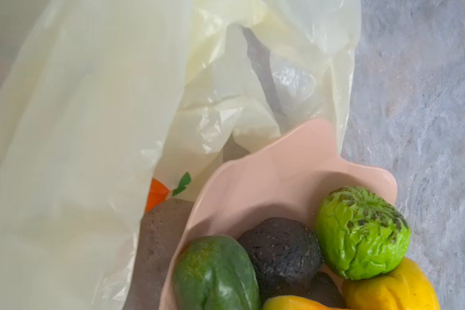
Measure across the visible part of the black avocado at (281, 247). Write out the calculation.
True span: about 4.7 cm
Edge pixels: (268, 218), (298, 286)
Span in the image = sqrt((298 - 268)^2 + (286 - 218)^2) = 74 px
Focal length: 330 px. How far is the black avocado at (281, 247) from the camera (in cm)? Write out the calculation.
Distance from the camera = focal length * true span / span in the image = 330 * 4.7 / 74 = 21.0 cm
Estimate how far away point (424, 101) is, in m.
0.447
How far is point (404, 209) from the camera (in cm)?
40.8
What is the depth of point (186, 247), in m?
0.169
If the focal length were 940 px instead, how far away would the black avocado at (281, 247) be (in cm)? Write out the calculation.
Distance from the camera = focal length * true span / span in the image = 940 * 4.7 / 74 = 59.7 cm
